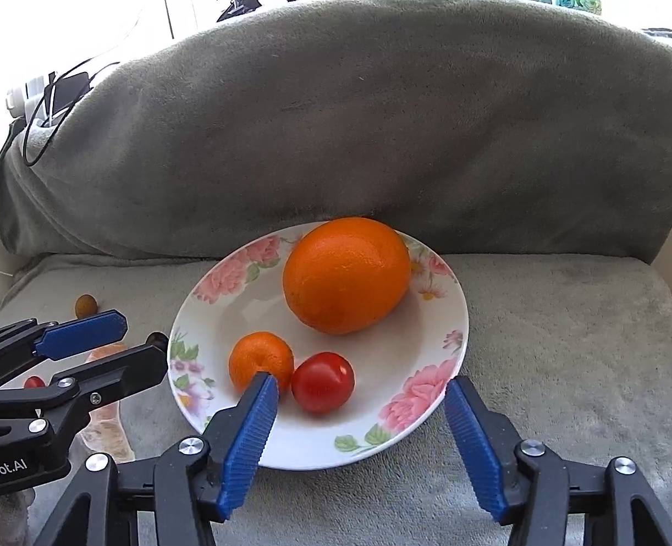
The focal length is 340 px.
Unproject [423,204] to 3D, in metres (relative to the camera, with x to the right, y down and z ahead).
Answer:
(0.062, -0.049, 0.232)

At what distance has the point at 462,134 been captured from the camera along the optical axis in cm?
18.9

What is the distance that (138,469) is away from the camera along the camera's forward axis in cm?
6.6

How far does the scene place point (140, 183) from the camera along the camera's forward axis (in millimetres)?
239

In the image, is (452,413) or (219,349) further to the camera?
(219,349)

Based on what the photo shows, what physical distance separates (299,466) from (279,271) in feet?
0.484

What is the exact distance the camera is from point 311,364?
0.160m

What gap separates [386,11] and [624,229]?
0.234m

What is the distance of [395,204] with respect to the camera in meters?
0.237

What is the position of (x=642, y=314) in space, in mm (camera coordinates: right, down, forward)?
(220, 26, 169)

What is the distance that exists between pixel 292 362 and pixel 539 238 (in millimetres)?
202

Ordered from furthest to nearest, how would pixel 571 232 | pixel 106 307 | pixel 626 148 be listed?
pixel 106 307
pixel 571 232
pixel 626 148

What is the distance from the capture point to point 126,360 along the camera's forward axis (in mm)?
118

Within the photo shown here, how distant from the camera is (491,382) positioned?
168 mm

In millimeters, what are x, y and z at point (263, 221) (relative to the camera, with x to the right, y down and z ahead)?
(-60, -42, 271)

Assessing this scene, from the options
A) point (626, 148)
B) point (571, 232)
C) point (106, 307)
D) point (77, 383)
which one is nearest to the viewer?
point (77, 383)

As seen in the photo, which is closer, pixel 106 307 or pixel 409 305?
pixel 409 305

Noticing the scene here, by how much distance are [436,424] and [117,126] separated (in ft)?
0.984

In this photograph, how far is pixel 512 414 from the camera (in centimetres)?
15.1

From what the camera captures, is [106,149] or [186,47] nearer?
[186,47]

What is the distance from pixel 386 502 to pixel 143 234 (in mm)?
302

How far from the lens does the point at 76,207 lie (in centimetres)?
27.6

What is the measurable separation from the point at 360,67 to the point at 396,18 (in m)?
0.037
